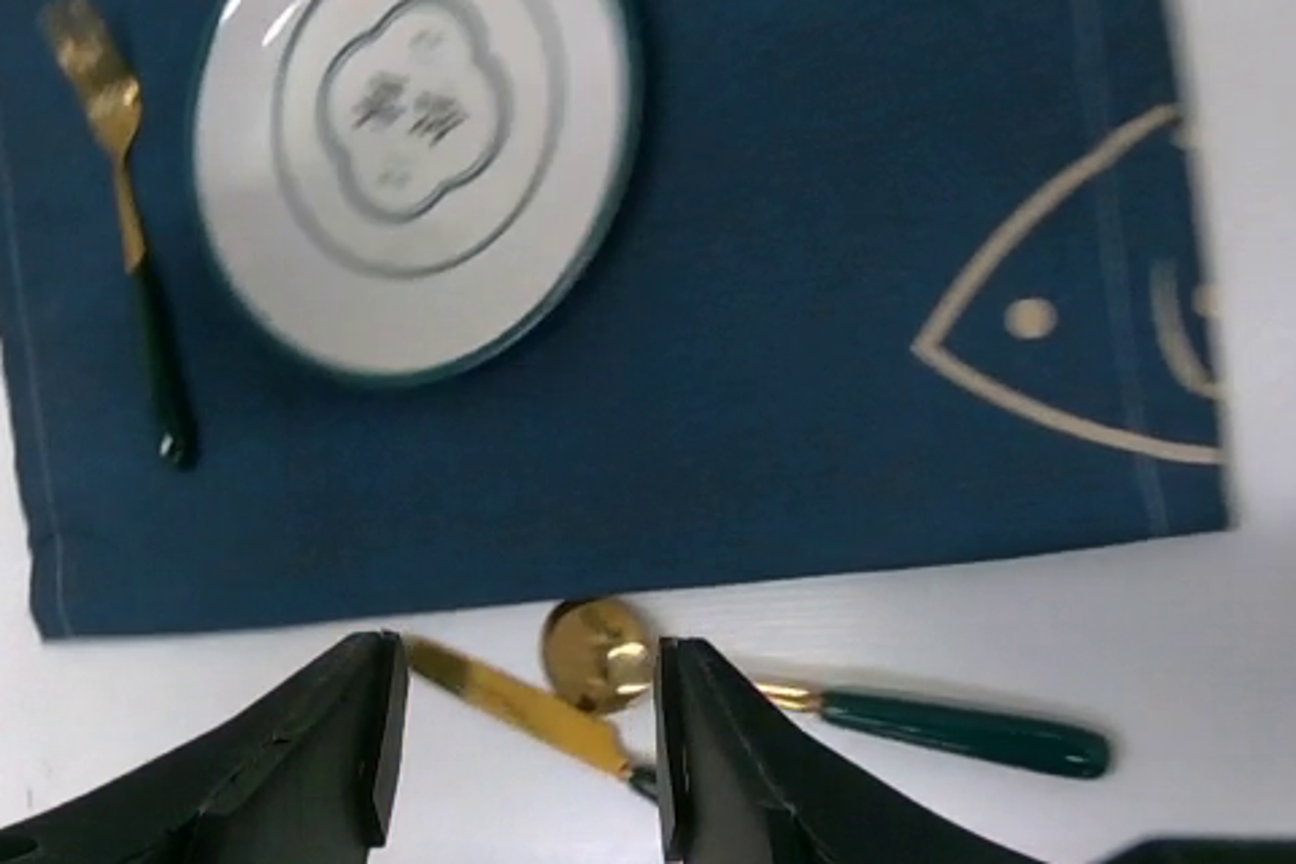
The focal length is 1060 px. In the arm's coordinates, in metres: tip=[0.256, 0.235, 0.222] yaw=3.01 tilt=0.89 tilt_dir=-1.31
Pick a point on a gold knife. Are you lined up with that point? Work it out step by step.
Gold knife: pixel (490, 695)
Spot straight below the gripper: (835, 549)
Gap right in the picture ≈ -0.123 m
Gap up in the picture ≈ -0.058 m
Picture right, in the arm's axes = (cos(yaw), sin(yaw)) = (cos(3.01), sin(3.01)) = (-0.991, 0.131)
Picture up, in the arm's axes = (-sin(yaw), cos(yaw)) = (-0.131, -0.991)
Move = gap right * picture right + gap up * picture up = -0.123 * (-0.991, 0.131) + (-0.058) * (-0.131, -0.991) = (0.129, 0.041) m
Target = tip + move = (0.256, 0.235) + (0.129, 0.041) = (0.385, 0.276) m
Length of the move = sqrt(0.129^2 + 0.041^2) = 0.135 m
Lined up (within 0.02 m)? 0.135 >= 0.02, so no
